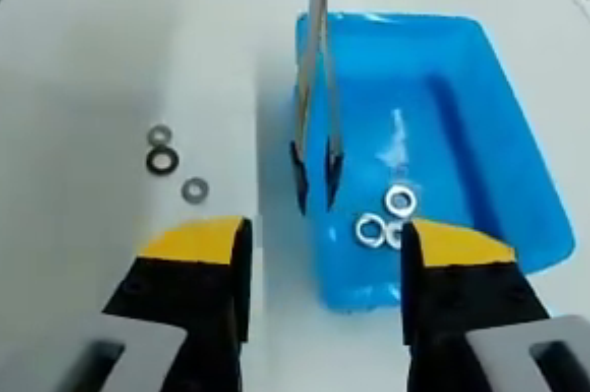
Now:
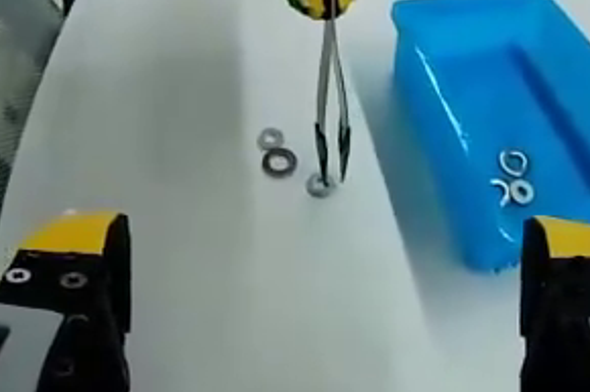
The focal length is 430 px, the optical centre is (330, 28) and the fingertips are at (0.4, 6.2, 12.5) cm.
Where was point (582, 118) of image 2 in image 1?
[489, 164]
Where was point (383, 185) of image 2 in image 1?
[259, 206]
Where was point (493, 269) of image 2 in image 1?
[351, 312]
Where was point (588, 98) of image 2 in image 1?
[499, 144]
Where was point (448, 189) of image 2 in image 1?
[319, 225]
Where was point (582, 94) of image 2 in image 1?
[494, 138]
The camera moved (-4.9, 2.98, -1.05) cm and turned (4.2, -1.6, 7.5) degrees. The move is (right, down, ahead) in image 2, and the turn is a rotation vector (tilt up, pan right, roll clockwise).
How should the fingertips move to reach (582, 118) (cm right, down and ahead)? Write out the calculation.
Match in image 1: (489, 164)
Lens distortion: noticeable, but triangulation still works here
With the camera's turn undone = (489, 164) rotated by (-4.2, 1.6, -7.5) degrees = (526, 177)
Parallax in y = 177 - 118 = 59 px
Pixels from centre = 177 - 28 = 149 px
Depth = (focal length * move down - pixels from centre * move ahead) / parallax = (430 * 2.98 - 149 * (-1.05)) / 59 = (1281.4 - (-156.45)) / 59 = 1437.85 / 59 = 24.4 cm
Right of the camera: about 16.7 cm
Down from the camera: about 5.9 cm
From the fingertips = (right, down, depth) - fingertips = (16.7, 5.9, 24.4) - (0.4, 6.2, 12.5) = (16.3, -0.3, 11.9) cm
Would the fingertips close on that exact spot? no
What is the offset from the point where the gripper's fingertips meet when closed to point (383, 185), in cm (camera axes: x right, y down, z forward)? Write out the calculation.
Match in image 1: (259, 206)
Lens distortion: too large to triangulate
Estimated depth: about 22.3 cm
Right of the camera: about 2.9 cm
Down from the camera: about 8.6 cm
From the fingertips = (right, down, depth) - fingertips = (2.9, 8.6, 22.3) - (0.4, 6.2, 12.5) = (2.5, 2.4, 9.8) cm
Would the fingertips close on that exact spot? no
